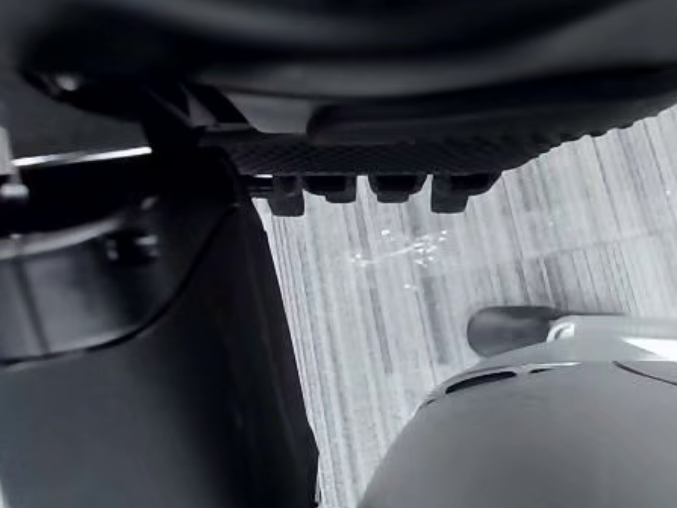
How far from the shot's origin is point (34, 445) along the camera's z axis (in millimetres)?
47

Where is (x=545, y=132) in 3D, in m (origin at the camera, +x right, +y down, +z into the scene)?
(0.028, -0.016, 0.064)

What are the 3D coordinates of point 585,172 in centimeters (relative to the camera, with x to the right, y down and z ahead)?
(30.2, -9.8, 58.4)

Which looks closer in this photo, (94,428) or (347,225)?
(94,428)

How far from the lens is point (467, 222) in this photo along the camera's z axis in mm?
600

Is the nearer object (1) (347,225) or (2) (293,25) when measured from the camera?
(2) (293,25)

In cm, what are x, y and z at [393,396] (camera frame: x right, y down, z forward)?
(6.8, 18.1, 56.7)

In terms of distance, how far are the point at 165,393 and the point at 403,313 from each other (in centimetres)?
55.7

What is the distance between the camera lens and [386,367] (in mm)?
577

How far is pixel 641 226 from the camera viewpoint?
0.559 meters

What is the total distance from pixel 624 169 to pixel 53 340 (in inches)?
25.95

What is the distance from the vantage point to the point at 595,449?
2.82 inches

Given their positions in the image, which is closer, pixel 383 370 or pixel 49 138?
pixel 49 138

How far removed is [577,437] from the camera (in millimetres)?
76

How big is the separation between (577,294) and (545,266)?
4.9 cm

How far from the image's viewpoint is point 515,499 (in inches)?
2.49

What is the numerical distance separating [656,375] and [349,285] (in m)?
0.494

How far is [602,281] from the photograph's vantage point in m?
0.554

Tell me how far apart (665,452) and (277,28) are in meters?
0.075

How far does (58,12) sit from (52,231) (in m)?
0.020

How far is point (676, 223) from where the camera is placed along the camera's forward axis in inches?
21.74
